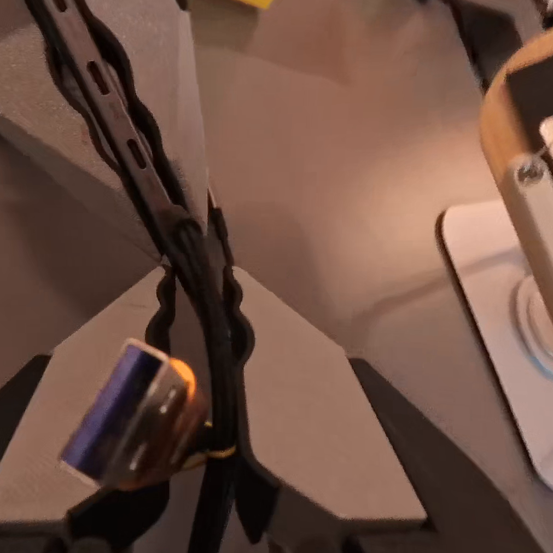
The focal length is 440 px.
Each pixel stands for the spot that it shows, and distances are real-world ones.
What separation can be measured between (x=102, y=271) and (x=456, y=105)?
0.371 metres

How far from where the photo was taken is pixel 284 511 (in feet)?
0.219

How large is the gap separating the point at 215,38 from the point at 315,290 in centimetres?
18.5

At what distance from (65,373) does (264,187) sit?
0.226m

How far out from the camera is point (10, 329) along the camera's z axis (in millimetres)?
180

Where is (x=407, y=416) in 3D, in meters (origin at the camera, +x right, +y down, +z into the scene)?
(0.023, 0.026, 0.085)

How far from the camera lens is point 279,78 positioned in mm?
333

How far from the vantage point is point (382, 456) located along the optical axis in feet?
0.246

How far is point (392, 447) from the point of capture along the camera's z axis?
0.077 m

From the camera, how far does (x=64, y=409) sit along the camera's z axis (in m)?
0.074

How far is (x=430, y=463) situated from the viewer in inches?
2.97

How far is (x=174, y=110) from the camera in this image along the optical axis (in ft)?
0.417

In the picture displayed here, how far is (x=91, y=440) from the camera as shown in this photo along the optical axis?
0.060 meters

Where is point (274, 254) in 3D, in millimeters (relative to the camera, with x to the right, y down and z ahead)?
(-4, -13, 278)

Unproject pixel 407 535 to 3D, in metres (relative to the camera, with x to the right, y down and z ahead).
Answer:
(0.018, 0.037, 0.064)
